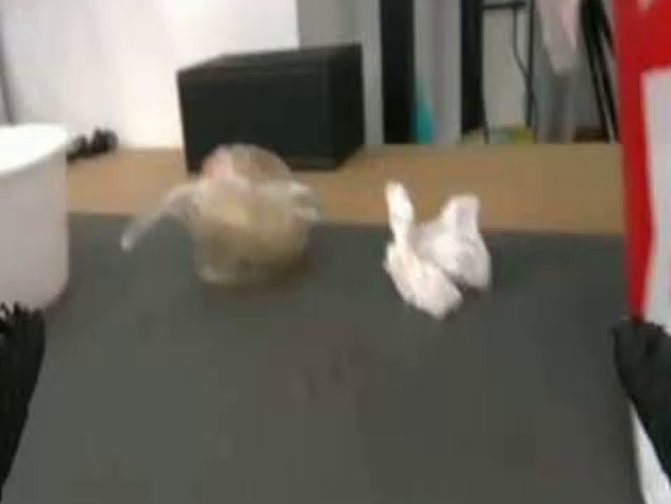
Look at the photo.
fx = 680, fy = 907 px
1. Of the spot at pixel (491, 55) and the spot at pixel (611, 395), is the latter farther from the camera? Format: JSON
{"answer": false}
2. Find a tissue and give the pixel. Format: JSON
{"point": [434, 242]}
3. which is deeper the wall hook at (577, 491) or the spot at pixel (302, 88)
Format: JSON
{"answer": null}
